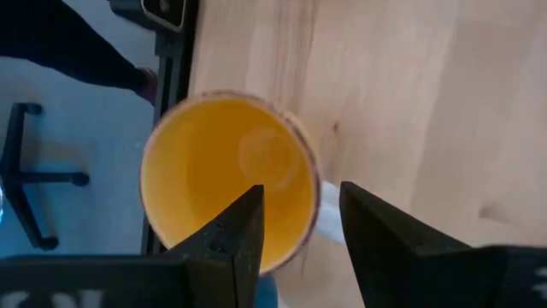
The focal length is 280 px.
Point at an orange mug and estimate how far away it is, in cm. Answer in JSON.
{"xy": [219, 127], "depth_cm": 14.4}
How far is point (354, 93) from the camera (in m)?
0.210
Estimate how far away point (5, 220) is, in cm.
134.7
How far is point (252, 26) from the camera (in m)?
0.222
